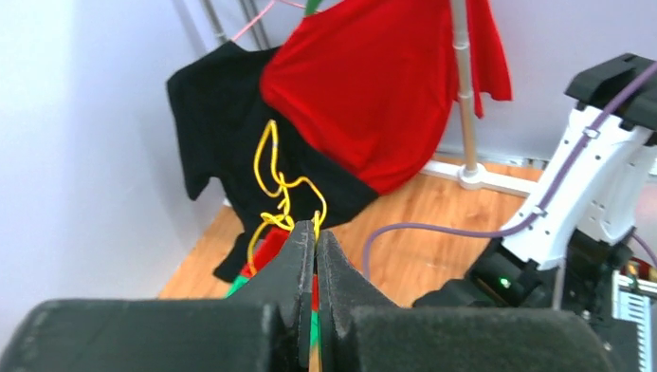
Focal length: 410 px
(1) How far off is the spot at (87, 346) from whoever took this picture (inches)? Answer in JSON.
Solution: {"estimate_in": 1.2}
(2) In this image, which is closer: the spot at (504, 180) or the spot at (619, 281)? Answer in JSON.
Solution: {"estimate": "spot at (619, 281)"}
(3) Now determine: the spot at (203, 296) or the spot at (209, 207), which is farther from the camera? Answer in JSON.
Solution: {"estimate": "spot at (209, 207)"}
(4) the camera and the spot at (160, 177) less than 26in apart? Answer in JSON.
Solution: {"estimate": false}
